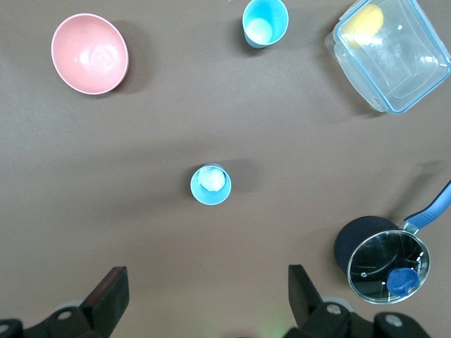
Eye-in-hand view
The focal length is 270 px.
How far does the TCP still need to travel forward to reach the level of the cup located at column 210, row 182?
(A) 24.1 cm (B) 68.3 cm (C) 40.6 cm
C
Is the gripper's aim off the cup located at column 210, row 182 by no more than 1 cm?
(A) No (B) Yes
A
